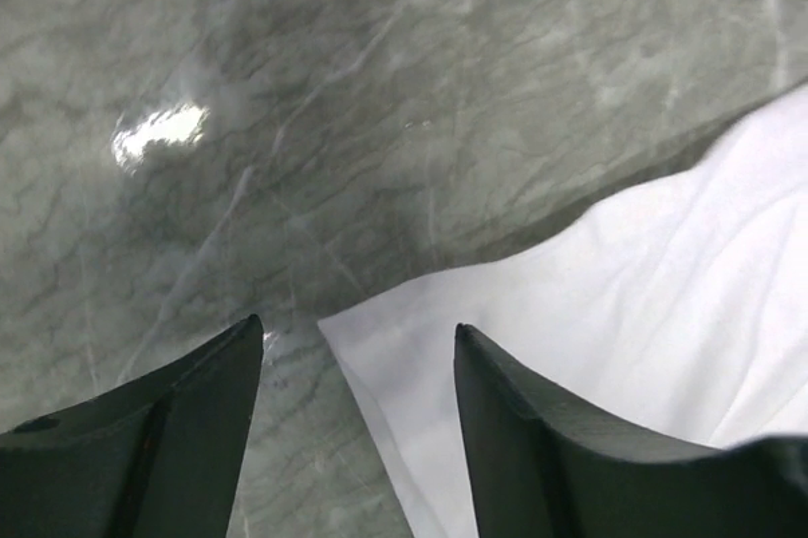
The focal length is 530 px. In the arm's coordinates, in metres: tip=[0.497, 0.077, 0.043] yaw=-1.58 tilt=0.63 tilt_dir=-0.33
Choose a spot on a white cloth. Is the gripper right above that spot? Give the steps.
White cloth: pixel (663, 308)
Going straight down, the gripper lands at: (341, 301)
Gap right in the image ≈ 0.129 m
Gap up in the image ≈ -0.013 m
Image right, in the arm's axes = (cos(yaw), sin(yaw)) = (cos(-1.58), sin(-1.58)) = (-0.009, -1.000)
Image up, in the arm's axes = (-sin(yaw), cos(yaw)) = (1.000, -0.009)
Move = gap right * image right + gap up * image up = 0.129 * (-0.009, -1.000) + (-0.013) * (1.000, -0.009) = (-0.014, -0.129) m
Goal = tip + move = (0.497, 0.077) + (-0.014, -0.129) = (0.483, -0.052) m
Length of the move = sqrt((-0.014)^2 + (-0.129)^2) = 0.130 m
Lined up (within 0.02 m)? 0.130 >= 0.02, so no
